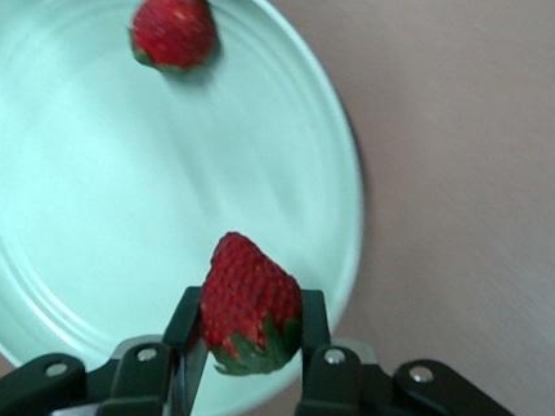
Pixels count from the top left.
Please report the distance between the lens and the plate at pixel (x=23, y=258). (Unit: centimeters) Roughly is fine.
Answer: about 24 cm
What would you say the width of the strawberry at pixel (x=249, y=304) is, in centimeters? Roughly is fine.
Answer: about 3 cm
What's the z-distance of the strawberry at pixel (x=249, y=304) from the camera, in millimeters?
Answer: about 136 mm
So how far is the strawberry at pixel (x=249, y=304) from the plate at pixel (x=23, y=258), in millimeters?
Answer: about 157 mm
